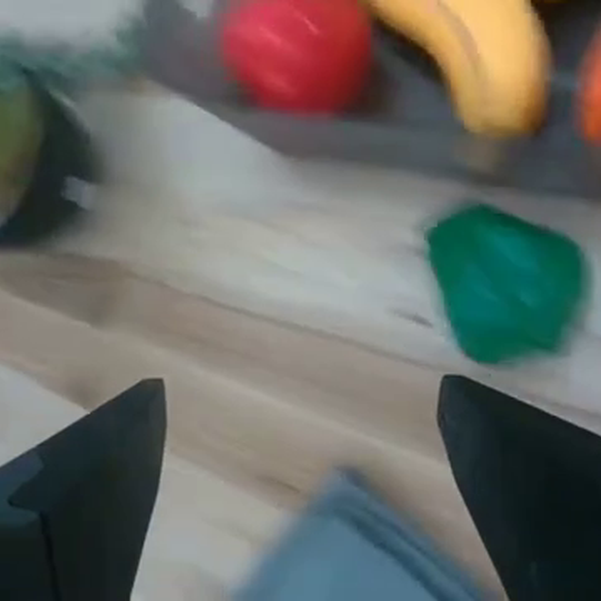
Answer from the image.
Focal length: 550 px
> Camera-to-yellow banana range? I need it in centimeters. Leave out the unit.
18.4
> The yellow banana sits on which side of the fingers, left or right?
right
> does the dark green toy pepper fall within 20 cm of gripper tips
yes
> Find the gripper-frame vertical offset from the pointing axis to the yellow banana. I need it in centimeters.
up by 7.7
